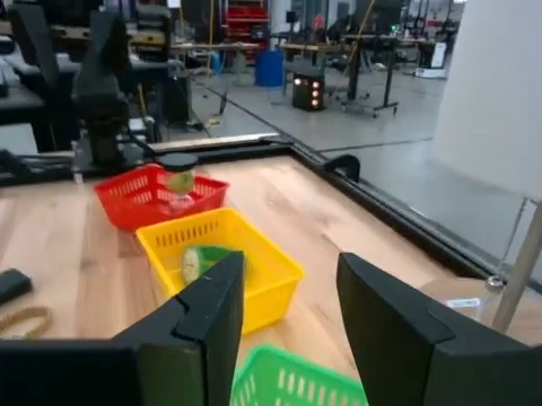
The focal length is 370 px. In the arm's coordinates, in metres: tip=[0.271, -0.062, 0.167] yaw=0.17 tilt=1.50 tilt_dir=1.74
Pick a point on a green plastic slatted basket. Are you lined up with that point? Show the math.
Green plastic slatted basket: pixel (280, 379)
Where the gripper would land if lowered straight down: below the picture
Error right in the picture ≈ 0.007 m
Error up in the picture ≈ 0.081 m
Picture right, in the arm's axes = (cos(yaw), sin(yaw)) = (cos(0.17), sin(0.17)) = (0.986, 0.169)
Picture up, in the arm's axes = (-sin(yaw), cos(yaw)) = (-0.169, 0.986)
Move = error right · picture right + error up · picture up = 0.007 · (0.986, 0.169) + 0.081 · (-0.169, 0.986) = (-0.007, 0.081) m
New position = tip + move = (0.271, -0.062) + (-0.007, 0.081) = (0.264, 0.019) m
Length of the move = √((-0.007)² + 0.081²) = 0.081 m
Lined up (within 0.02 m)? 0.081 ≥ 0.02, so no
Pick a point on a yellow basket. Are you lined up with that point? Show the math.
Yellow basket: pixel (217, 227)
Where the gripper would land if lowered straight down: below the picture
Error right in the picture ≈ -0.056 m
Error up in the picture ≈ 0.286 m
Picture right, in the arm's axes = (cos(yaw), sin(yaw)) = (cos(0.17), sin(0.17)) = (0.986, 0.169)
Picture up, in the arm's axes = (-sin(yaw), cos(yaw)) = (-0.169, 0.986)
Move = error right · picture right + error up · picture up = -0.056 · (0.986, 0.169) + 0.286 · (-0.169, 0.986) = (-0.104, 0.273) m
New position = tip + move = (0.271, -0.062) + (-0.104, 0.273) = (0.167, 0.211) m
Length of the move = √((-0.104)² + 0.273²) = 0.292 m
Lined up (within 0.02 m)? 0.292 ≥ 0.02, so no
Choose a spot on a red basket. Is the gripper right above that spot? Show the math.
Red basket: pixel (132, 203)
Where the gripper would land if lowered straight down: below the picture
Error right in the picture ≈ -0.164 m
Error up in the picture ≈ 0.319 m
Picture right, in the arm's axes = (cos(yaw), sin(yaw)) = (cos(0.17), sin(0.17)) = (0.986, 0.169)
Picture up, in the arm's axes = (-sin(yaw), cos(yaw)) = (-0.169, 0.986)
Move = error right · picture right + error up · picture up = -0.164 · (0.986, 0.169) + 0.319 · (-0.169, 0.986) = (-0.216, 0.287) m
New position = tip + move = (0.271, -0.062) + (-0.216, 0.287) = (0.055, 0.225) m
Length of the move = √((-0.216)² + 0.287²) = 0.359 m
Lined up (within 0.02 m)? 0.359 ≥ 0.02, so no
